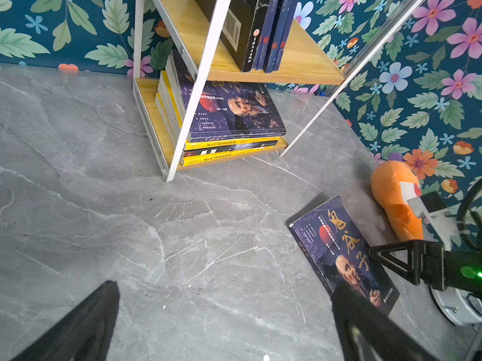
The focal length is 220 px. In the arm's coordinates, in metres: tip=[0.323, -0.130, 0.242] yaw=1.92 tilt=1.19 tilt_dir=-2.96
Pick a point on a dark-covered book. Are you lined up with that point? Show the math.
Dark-covered book: at (236, 110)
Going straight down, the gripper lands at: (150, 338)
Offset right in the image ≈ 0.071 m
Offset up in the image ≈ 0.304 m
Image right, in the arm's axes = (cos(yaw), sin(yaw)) = (cos(1.92), sin(1.92)) = (-0.342, 0.940)
Image up, in the arm's axes = (-sin(yaw), cos(yaw)) = (-0.940, -0.342)
Move = offset right × image right + offset up × image up = 0.071 × (-0.342, 0.940) + 0.304 × (-0.940, -0.342) = (-0.310, -0.037) m
New position = tip + move = (0.323, -0.130) + (-0.310, -0.037) = (0.013, -0.167) m
Length of the move = √((-0.310)² + (-0.037)²) = 0.312 m
Lined up (within 0.02 m)? 0.312 ≥ 0.02, so no
